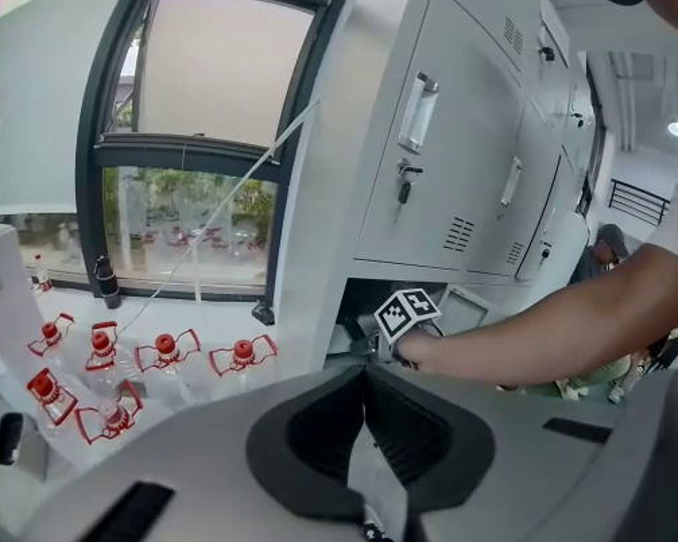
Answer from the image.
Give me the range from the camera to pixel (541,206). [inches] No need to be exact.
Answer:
Pixel (541,206) sits about 17 in away.
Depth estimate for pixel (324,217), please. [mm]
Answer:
Maybe 339 mm.
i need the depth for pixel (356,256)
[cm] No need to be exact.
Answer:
The camera is 30 cm from pixel (356,256).
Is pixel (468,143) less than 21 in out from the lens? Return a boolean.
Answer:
True
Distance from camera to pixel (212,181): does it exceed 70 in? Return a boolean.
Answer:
False
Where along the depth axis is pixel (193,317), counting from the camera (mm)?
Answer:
828 mm.
